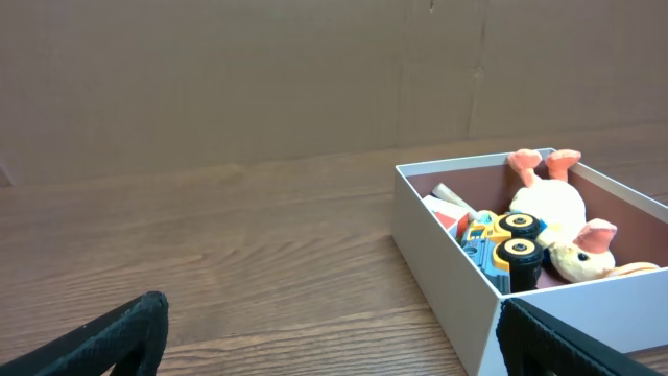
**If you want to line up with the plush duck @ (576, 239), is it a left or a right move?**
right

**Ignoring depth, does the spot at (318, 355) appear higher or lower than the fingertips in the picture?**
lower

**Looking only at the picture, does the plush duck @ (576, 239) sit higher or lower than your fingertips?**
higher

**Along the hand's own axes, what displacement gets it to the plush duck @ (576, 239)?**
22.3 cm to the right, 10.6 cm down, 18.7 cm forward

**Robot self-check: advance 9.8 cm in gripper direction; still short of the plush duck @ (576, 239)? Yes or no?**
yes

